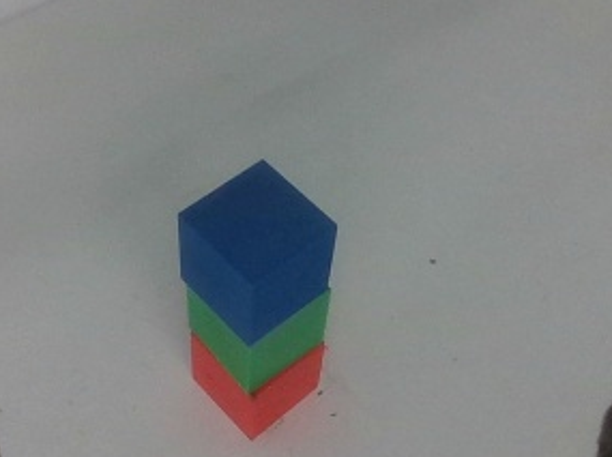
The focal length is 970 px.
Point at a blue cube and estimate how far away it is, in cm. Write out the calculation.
Location: (256, 234)
Opposite edges: (205, 198), (309, 301)
Size in the image = sqrt((309 - 205)^2 + (301 - 198)^2) = 146 px
Actual size: about 6.6 cm
Distance = focal length * actual size / size in the image = 970 * 6.6 / 146 = 43.8 cm
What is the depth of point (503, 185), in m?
0.64
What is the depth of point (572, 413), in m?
0.54
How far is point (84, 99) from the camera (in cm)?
68.8
